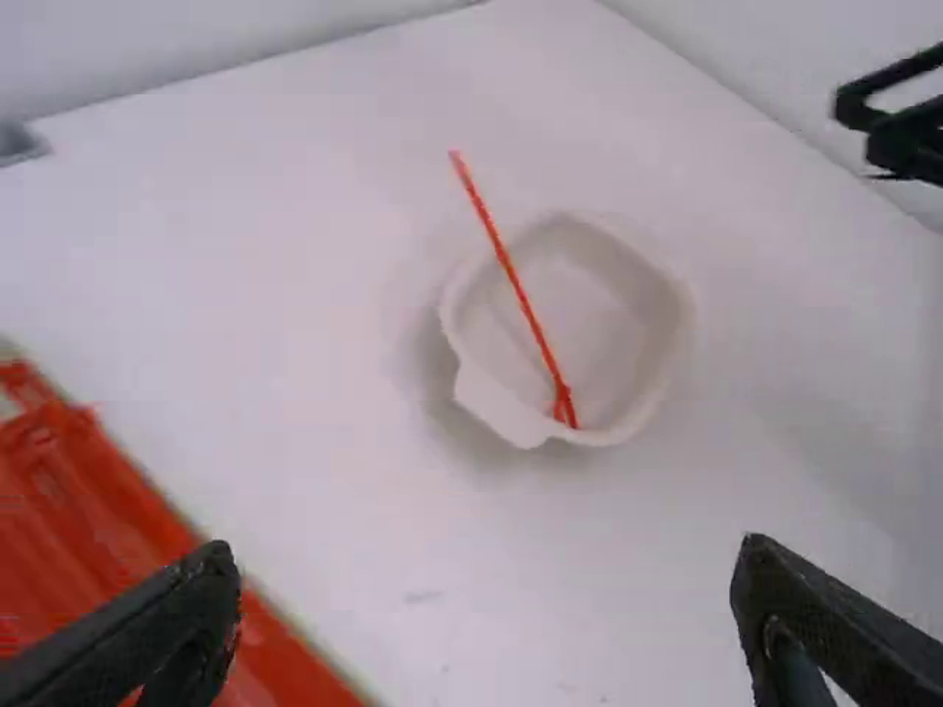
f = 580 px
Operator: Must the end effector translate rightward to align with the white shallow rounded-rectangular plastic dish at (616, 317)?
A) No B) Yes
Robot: B)
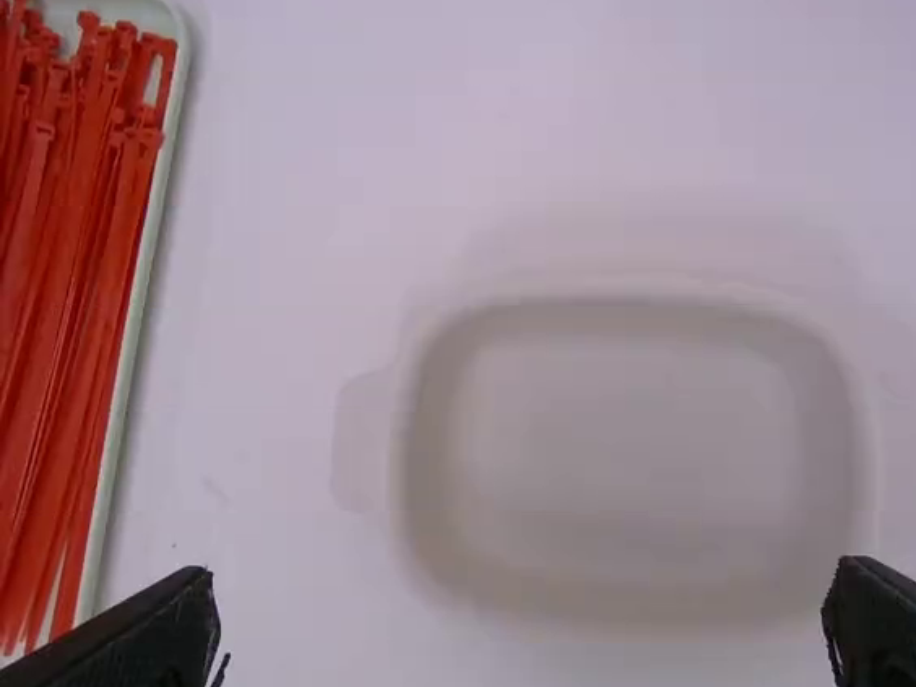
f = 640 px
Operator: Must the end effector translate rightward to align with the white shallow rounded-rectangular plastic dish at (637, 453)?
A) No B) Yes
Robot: B)
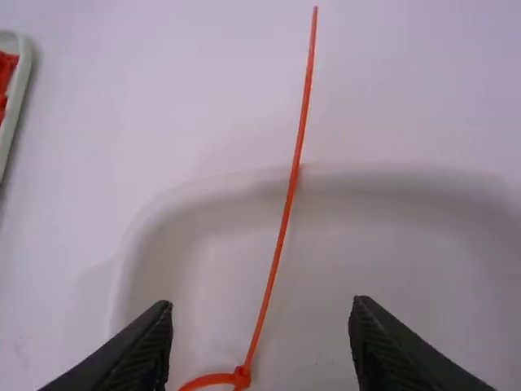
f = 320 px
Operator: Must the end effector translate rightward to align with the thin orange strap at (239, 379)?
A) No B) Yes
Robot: A)
